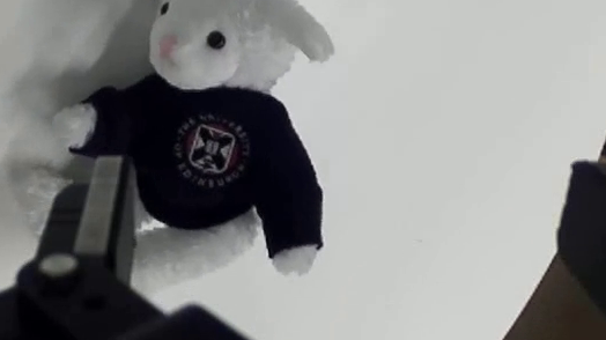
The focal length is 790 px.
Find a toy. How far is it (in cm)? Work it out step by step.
Position in the image: (197, 122)
Endpoints: (64, 109), (290, 121)
Apparent size = √((290 - 64)² + (121 - 109)²) = 226 px
Actual size ≈ 16.7 cm
Distance from the camera = focal length × actual size / apparent size = 790 × 16.7 / 226 = 58.4 cm
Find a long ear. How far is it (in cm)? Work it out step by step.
Position in the image: (300, 29)
Endpoints: (273, 2), (329, 58)
Apparent size = √((329 - 273)² + (58 - 2)²) = 79 px
Actual size ≈ 5.4 cm
Distance from the camera = focal length × actual size / apparent size = 790 × 5.4 / 79 = 54.0 cm
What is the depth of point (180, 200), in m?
0.59
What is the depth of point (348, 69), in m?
0.73
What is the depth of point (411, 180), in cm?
81.4
